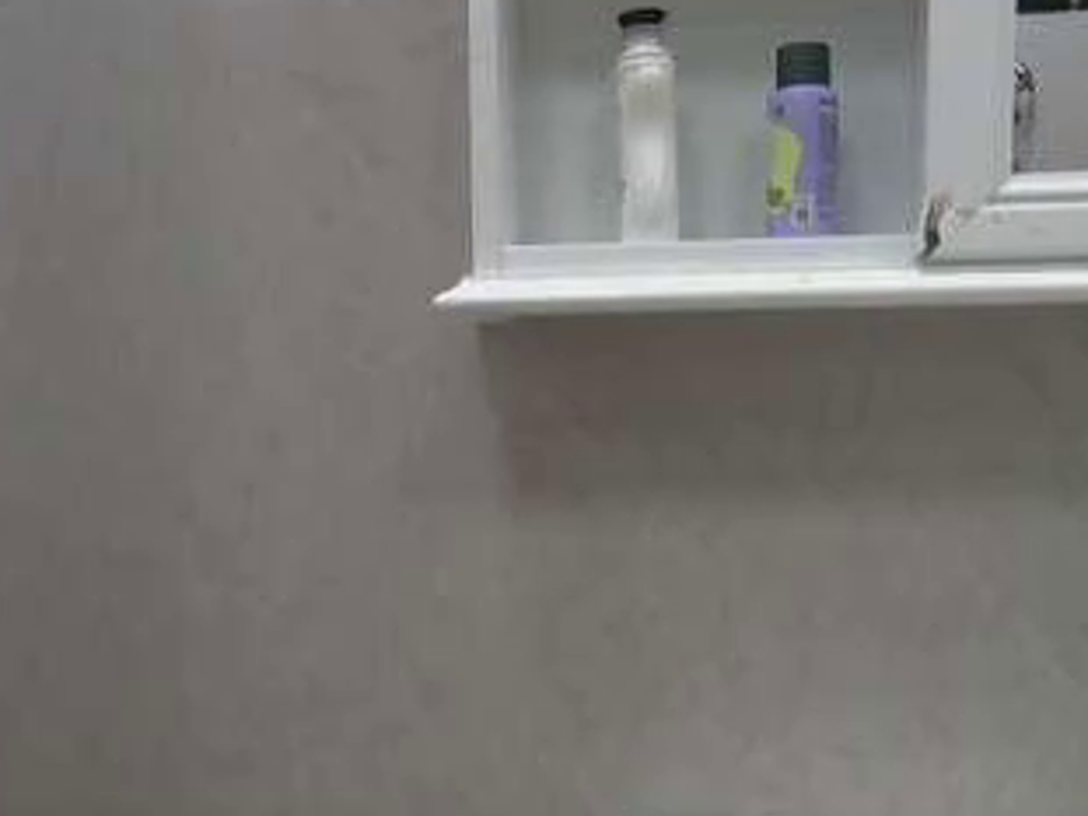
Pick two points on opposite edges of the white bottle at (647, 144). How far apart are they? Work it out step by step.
Actual span ≈ 14.2 cm
Edge pixels: (642, 8), (652, 239)
Span in the image = √((652 - 642)² + (239 - 8)²) = 231 px
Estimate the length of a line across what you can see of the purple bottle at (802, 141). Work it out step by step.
Actual span ≈ 11.3 cm
Edge pixels: (802, 43), (802, 232)
Span in the image = 232 - 43 = 189 px
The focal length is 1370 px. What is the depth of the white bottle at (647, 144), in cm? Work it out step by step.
Distance = focal length × actual span / span in the image = 1370 × 14.2 / 231 = 84.2 cm
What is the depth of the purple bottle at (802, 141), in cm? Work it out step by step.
Distance = focal length × actual span / span in the image = 1370 × 11.3 / 189 = 81.9 cm
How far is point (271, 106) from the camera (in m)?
0.951
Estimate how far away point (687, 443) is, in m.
0.936
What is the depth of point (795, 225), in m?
0.832
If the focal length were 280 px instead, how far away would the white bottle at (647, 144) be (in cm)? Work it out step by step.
Distance = focal length × actual span / span in the image = 280 × 14.2 / 231 = 17.2 cm
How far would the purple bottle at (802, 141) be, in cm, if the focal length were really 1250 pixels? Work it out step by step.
Distance = focal length × actual span / span in the image = 1250 × 11.3 / 189 = 74.7 cm
